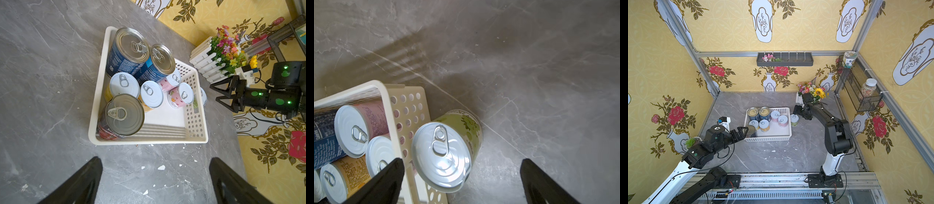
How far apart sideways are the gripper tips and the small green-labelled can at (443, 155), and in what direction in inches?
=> Left by 0.7 inches
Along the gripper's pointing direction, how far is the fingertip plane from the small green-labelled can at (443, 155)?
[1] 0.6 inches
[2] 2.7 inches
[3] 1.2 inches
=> [3] 1.2 inches
